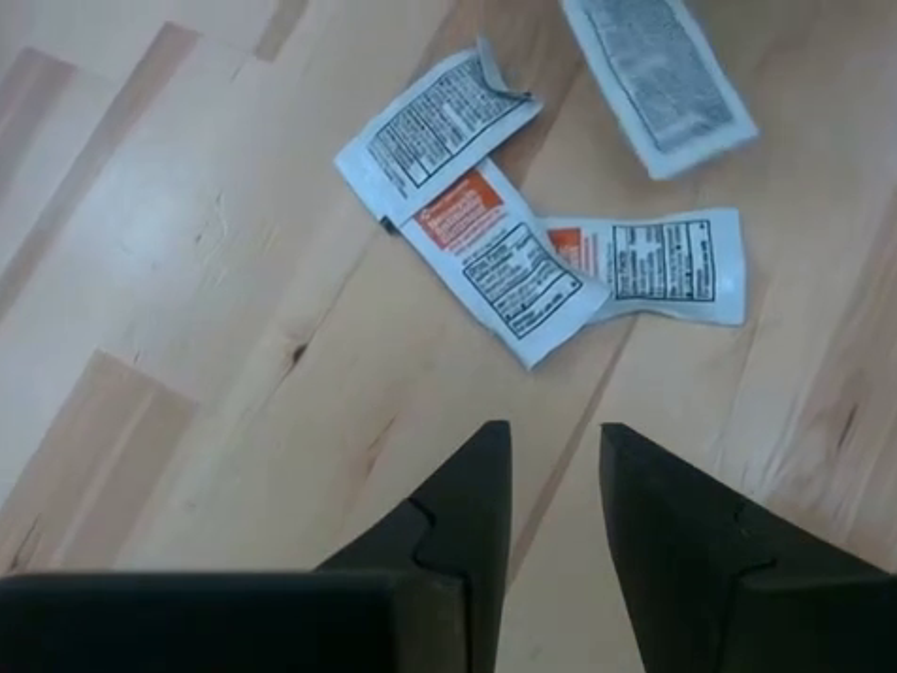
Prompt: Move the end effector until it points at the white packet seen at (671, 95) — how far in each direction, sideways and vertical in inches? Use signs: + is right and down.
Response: (1.4, -2.3)

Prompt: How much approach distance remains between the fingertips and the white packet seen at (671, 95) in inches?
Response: 3.0

